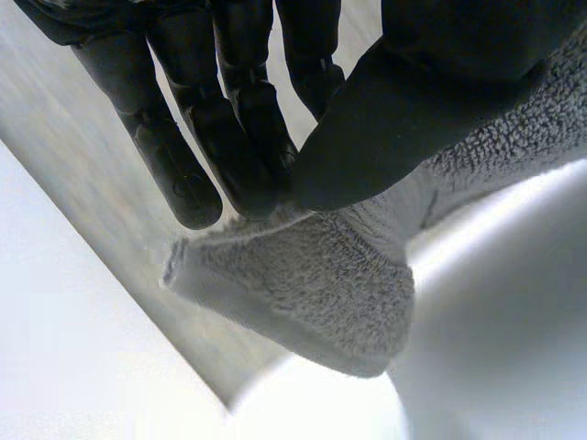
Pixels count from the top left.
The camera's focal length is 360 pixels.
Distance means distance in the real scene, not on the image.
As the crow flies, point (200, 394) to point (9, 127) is 0.522 meters.
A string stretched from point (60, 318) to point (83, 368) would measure 0.069 meters.
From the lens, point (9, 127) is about 0.567 meters away.
